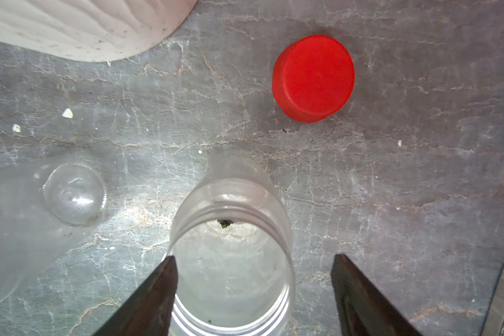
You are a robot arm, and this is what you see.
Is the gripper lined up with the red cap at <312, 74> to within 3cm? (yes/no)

No

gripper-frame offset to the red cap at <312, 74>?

Right by 4.8cm, then up by 5.4cm, then forward by 12.9cm

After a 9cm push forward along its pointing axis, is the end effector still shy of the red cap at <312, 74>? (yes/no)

Yes

